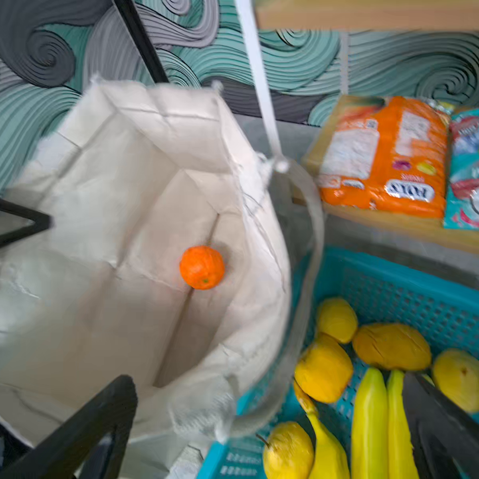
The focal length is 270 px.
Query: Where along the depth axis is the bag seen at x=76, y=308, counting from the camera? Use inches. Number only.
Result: 12.8
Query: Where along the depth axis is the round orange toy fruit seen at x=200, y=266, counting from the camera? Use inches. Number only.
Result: 16.4
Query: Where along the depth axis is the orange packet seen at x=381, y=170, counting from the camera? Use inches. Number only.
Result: 11.2
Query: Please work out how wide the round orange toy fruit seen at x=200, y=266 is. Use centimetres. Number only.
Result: 7.1
